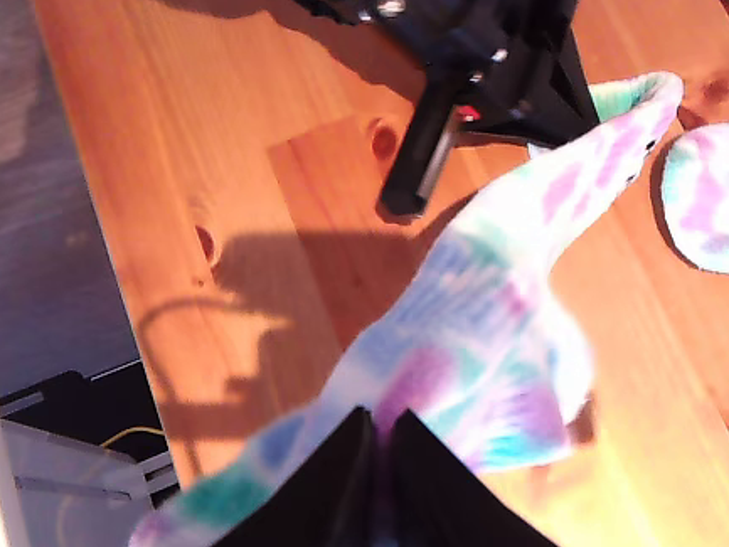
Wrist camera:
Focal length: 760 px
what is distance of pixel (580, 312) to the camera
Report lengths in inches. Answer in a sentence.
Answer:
I'd say 13.6 in.
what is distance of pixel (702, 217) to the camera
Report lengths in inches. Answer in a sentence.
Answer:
I'd say 12.9 in.
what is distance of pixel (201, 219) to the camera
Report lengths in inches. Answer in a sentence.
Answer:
I'd say 14.5 in.
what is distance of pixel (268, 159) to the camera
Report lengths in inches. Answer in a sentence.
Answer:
I'd say 14.7 in.
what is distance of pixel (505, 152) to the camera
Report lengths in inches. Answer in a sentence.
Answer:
I'd say 14.4 in.
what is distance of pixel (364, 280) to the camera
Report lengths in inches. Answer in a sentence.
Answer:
I'd say 14.0 in.
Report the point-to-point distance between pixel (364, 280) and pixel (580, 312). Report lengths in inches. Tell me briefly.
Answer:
Close to 3.9 in.
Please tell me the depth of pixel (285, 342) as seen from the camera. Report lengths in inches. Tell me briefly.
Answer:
Approximately 13.8 in.
